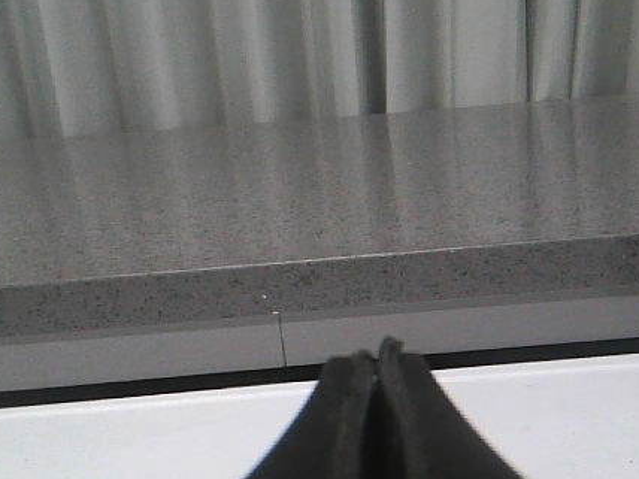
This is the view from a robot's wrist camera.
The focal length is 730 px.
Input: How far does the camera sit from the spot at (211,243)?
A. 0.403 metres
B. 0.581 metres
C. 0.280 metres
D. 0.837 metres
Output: B. 0.581 metres
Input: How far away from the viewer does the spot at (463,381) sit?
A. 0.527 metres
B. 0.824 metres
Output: A. 0.527 metres
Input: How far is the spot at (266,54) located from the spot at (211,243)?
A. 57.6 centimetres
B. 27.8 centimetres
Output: A. 57.6 centimetres
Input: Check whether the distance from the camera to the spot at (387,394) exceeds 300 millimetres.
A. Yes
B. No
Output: B. No
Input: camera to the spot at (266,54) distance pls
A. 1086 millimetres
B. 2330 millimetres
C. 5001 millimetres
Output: A. 1086 millimetres
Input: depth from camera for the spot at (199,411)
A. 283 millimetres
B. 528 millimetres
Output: B. 528 millimetres
